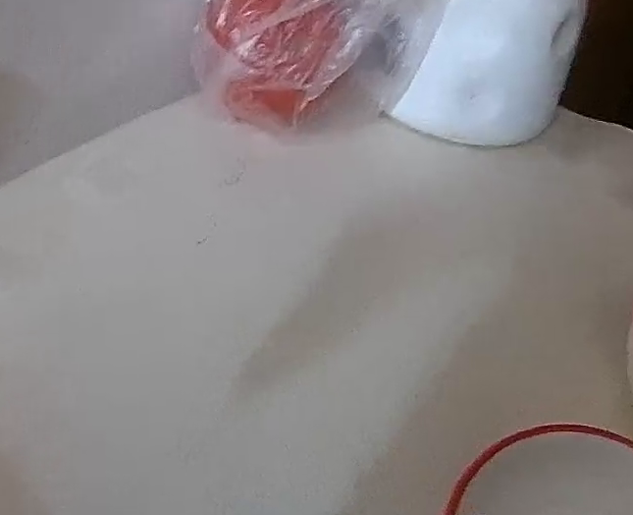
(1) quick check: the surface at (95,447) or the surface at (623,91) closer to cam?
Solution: surface at (95,447)
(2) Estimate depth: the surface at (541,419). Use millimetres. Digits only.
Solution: 241
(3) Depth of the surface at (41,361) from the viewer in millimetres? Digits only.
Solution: 230
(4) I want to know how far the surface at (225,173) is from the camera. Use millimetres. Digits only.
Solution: 319
